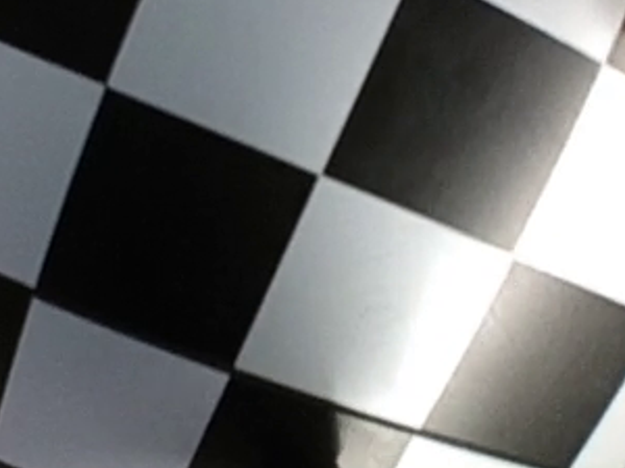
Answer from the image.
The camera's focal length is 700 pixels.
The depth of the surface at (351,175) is 9.6 cm.
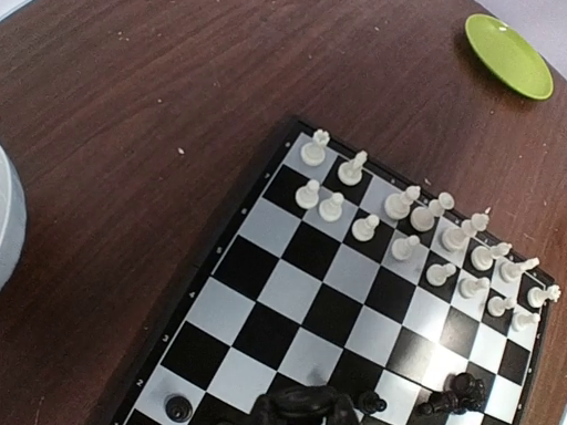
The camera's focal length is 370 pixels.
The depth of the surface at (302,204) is 25.3 cm.
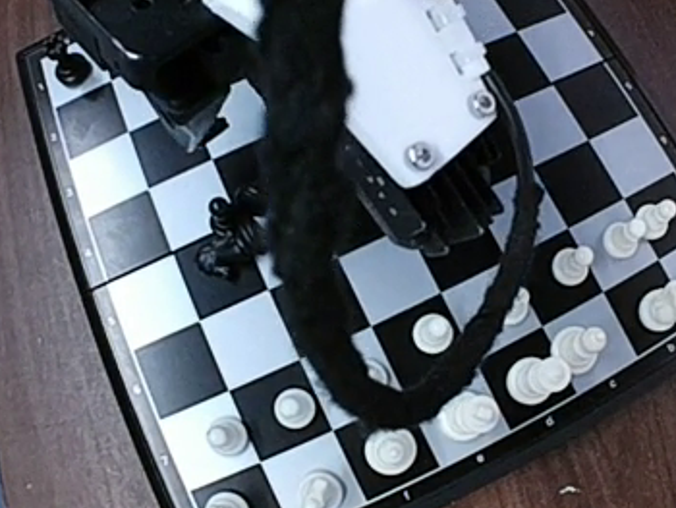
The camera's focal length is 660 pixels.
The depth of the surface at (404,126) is 15.5 cm.
